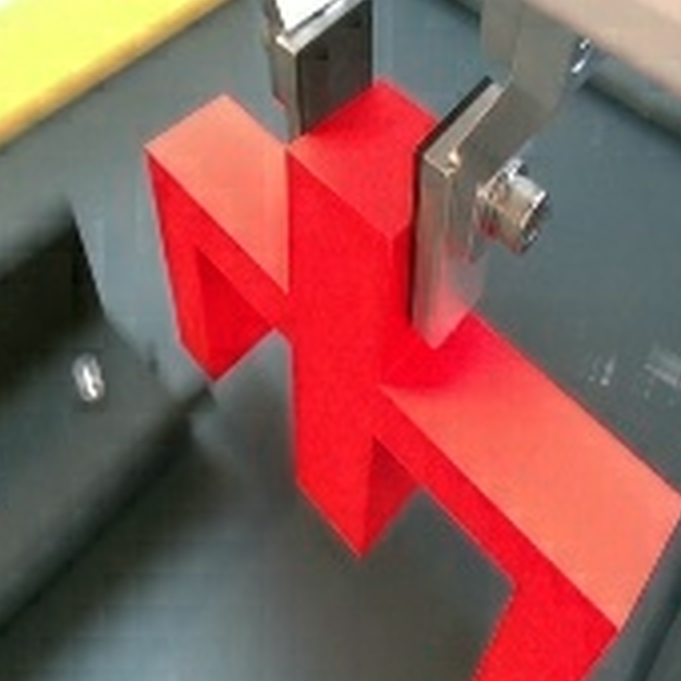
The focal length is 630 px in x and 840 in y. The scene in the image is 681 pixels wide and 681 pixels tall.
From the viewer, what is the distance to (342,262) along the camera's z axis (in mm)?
139

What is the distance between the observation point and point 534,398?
146 millimetres

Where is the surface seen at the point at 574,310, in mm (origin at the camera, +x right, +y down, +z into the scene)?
(107, -10, 284)

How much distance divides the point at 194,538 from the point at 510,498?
132 millimetres

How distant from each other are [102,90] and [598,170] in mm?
281

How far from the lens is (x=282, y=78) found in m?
0.14

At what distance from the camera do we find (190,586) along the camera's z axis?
21.6 cm

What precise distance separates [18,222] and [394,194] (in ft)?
0.81

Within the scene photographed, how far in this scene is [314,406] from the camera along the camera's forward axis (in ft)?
0.58

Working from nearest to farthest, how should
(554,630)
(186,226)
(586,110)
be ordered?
(554,630) → (186,226) → (586,110)

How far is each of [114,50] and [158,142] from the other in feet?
0.68

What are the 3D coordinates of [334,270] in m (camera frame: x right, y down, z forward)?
(-0.001, -0.012, 0.142)

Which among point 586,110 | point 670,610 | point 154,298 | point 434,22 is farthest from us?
point 434,22

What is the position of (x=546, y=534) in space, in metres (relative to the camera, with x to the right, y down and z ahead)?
(0.043, 0.031, 0.129)

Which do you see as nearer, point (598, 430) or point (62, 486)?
point (598, 430)

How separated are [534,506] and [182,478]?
5.81 inches

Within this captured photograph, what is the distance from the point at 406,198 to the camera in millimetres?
130

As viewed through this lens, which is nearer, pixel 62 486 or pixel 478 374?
pixel 478 374

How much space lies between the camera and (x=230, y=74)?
377mm

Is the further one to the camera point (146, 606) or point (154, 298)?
point (154, 298)

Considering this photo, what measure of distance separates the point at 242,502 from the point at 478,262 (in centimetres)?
13.1

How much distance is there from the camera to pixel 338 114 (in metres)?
0.14

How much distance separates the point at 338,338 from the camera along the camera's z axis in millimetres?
153
